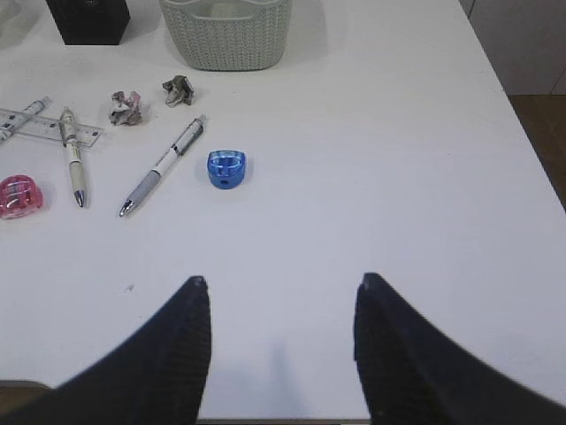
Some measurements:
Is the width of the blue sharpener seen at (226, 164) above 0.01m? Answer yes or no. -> yes
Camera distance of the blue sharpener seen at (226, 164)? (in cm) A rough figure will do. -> 42cm
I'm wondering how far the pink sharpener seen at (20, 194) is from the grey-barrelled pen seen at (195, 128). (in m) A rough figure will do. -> 0.18m
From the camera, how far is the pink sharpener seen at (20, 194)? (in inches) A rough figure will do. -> 16in
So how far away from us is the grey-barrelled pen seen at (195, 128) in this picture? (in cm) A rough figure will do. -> 47cm
